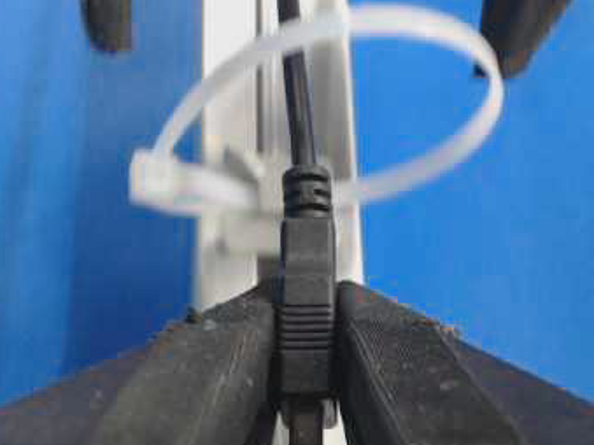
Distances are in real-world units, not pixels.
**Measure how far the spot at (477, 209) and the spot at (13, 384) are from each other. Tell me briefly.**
Somewhere around 0.104 meters.

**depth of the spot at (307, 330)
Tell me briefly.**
Somewhere near 0.143 meters.

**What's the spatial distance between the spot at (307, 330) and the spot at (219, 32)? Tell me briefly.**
Best guess: 0.099 meters.

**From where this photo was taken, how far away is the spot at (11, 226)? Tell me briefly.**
0.220 meters, roughly.

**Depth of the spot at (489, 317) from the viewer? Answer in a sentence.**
That's 0.228 meters.

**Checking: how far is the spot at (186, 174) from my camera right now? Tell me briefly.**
Roughly 0.189 meters.

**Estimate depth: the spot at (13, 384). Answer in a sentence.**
I'd estimate 0.203 meters.

